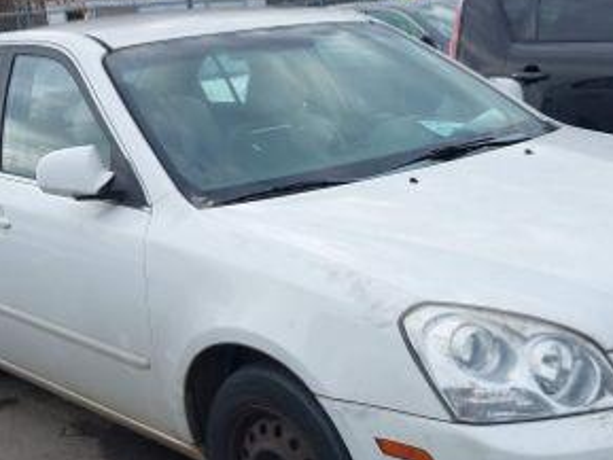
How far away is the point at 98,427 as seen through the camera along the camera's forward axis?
497 centimetres

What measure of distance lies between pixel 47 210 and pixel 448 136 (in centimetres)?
140

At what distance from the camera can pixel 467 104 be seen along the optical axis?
4.31m

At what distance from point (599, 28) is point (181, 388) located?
407 cm

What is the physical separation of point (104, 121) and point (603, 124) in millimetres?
3584

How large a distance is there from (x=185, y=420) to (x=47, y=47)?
158 cm

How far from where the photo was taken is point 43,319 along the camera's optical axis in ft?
13.8

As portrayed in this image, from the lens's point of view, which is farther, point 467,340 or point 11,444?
point 11,444

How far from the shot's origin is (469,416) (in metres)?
2.64

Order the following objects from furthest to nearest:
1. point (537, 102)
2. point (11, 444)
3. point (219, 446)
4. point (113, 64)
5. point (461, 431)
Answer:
point (537, 102)
point (11, 444)
point (113, 64)
point (219, 446)
point (461, 431)

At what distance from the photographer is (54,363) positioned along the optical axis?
4276 millimetres

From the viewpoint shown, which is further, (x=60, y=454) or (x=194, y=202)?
(x=60, y=454)

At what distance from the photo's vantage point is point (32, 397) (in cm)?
544

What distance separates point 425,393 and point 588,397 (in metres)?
0.38

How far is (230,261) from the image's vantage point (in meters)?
3.24

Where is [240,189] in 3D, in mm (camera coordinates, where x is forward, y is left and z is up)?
(3551, 197, 120)

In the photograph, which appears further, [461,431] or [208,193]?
[208,193]

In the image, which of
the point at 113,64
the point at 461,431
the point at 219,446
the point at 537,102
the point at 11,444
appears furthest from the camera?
the point at 537,102

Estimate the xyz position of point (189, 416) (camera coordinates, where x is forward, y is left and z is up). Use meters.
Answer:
(3.56, 0.36, -0.57)

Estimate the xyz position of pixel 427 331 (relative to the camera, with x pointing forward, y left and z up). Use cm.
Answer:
(274, -29, -24)

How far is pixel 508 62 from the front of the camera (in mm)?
7012

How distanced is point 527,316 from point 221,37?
197cm

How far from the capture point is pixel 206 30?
4.29 meters
